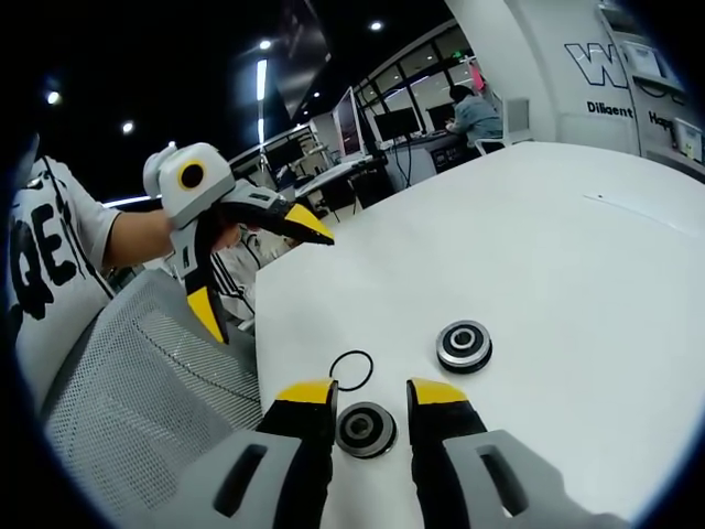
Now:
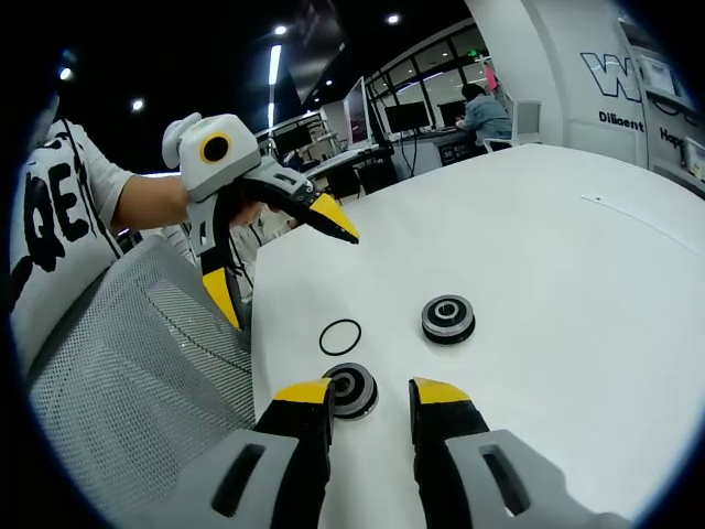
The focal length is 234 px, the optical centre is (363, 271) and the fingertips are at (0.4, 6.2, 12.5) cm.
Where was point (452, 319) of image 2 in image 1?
[469, 348]
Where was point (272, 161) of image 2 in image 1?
[246, 183]
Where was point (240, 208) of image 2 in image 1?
[221, 231]
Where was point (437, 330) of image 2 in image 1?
[455, 361]
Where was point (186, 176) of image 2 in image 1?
[167, 205]
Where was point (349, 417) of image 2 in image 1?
[369, 457]
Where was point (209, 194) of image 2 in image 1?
[190, 220]
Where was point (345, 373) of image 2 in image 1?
[362, 413]
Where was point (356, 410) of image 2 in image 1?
[376, 451]
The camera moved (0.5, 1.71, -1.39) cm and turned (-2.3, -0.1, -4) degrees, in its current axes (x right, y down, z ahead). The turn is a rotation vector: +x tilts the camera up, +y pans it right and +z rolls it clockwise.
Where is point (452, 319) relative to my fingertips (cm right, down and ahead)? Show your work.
In image 1: (469, 348)
Lens distortion: too large to triangulate
Estimated depth ~ 16.3 cm
Right of the camera ~ 6.6 cm
Down from the camera ~ 3.6 cm
From the fingertips = (right, down, depth) - fingertips = (6.6, 3.6, 16.3) - (0.4, 6.2, 12.5) = (6.2, -2.6, 3.8) cm
Between the fingers? no
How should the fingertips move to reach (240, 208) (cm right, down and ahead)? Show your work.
In image 1: (221, 231)
Lens distortion: too large to triangulate
Estimated depth ~ 21.1 cm
Right of the camera ~ -12.6 cm
Down from the camera ~ -6.4 cm
From the fingertips = (right, down, depth) - fingertips = (-12.6, -6.4, 21.1) - (0.4, 6.2, 12.5) = (-13.0, -12.6, 8.6) cm
Between the fingers? no
